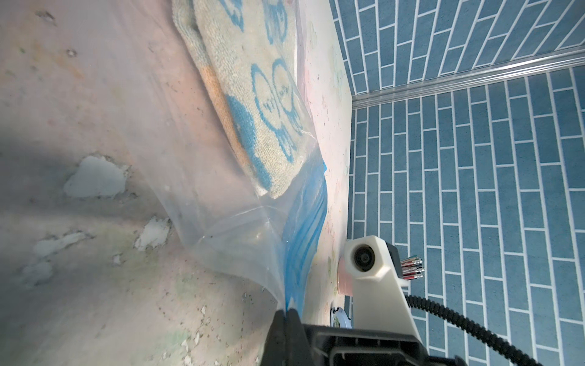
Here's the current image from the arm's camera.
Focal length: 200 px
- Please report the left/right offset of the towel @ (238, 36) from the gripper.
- 1.4 inches to the left
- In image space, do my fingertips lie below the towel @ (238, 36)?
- yes
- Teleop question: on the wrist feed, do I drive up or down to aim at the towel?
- up
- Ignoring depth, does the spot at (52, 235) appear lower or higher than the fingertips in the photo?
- higher
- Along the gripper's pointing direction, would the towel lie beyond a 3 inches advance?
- yes
